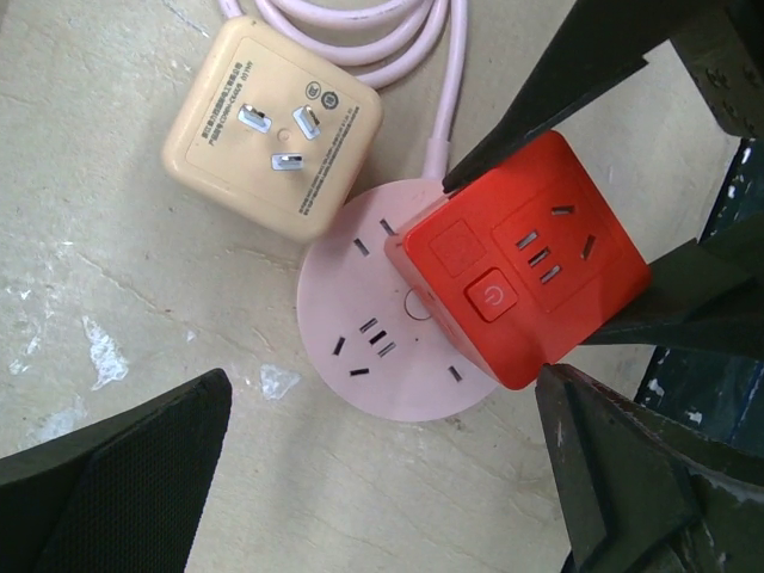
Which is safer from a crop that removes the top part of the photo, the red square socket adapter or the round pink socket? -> the round pink socket
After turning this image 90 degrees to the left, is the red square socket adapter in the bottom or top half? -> top
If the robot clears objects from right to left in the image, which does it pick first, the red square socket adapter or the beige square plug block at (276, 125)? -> the red square socket adapter
